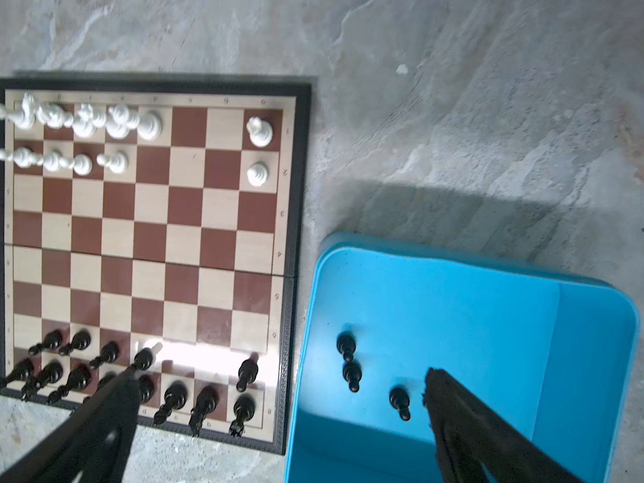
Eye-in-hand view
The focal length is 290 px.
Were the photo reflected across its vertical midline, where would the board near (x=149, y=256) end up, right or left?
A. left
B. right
B
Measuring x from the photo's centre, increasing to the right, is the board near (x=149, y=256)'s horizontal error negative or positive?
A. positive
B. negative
B
